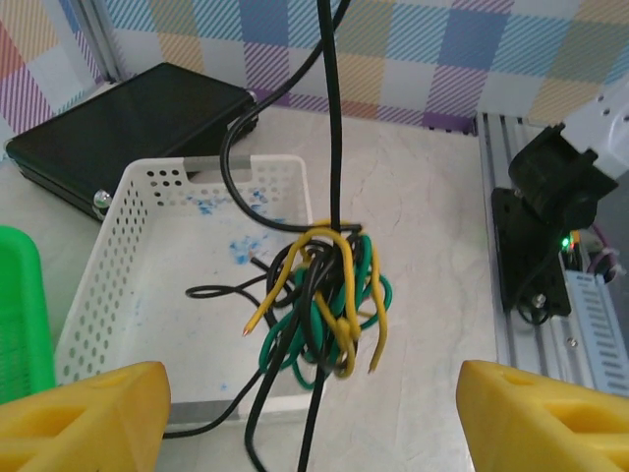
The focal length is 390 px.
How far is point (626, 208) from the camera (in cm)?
53.3
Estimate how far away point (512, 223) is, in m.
0.457
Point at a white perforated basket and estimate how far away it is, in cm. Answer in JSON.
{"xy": [108, 285], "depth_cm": 38.2}
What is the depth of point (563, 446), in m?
0.058
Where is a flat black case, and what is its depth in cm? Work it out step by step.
Position in the image: (128, 124)
Edge pixels: (41, 185), (235, 86)
Apparent size = √((235 - 41)² + (185 - 86)²) = 218 px
True size ≈ 31.1 cm
Depth = focal length × true size / apparent size = 390 × 31.1 / 218 = 55.6 cm
